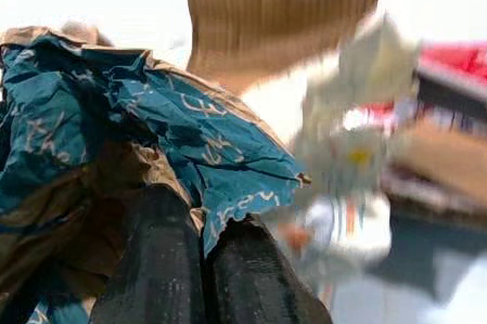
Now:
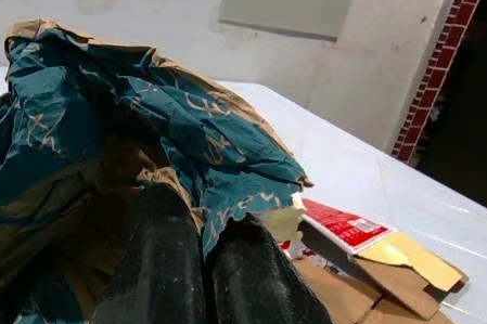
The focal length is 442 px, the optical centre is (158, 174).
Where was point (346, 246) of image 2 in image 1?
[483, 93]
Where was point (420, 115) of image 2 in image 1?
out of view
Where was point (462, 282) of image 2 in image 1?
out of view
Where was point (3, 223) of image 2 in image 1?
on the gripper
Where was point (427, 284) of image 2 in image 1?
out of view
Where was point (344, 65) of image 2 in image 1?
out of view
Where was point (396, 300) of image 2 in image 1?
out of view
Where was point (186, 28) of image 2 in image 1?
out of view
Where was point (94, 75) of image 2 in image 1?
moved
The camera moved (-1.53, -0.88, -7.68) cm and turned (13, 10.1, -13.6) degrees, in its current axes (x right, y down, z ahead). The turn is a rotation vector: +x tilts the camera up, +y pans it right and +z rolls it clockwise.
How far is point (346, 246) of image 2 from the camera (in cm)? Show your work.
In image 1: (483, 93)
Lens distortion: too large to triangulate
Depth ≈ 31.3 cm
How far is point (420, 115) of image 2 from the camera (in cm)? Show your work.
In image 1: out of view, so can't triangulate
Depth ≈ 111.1 cm
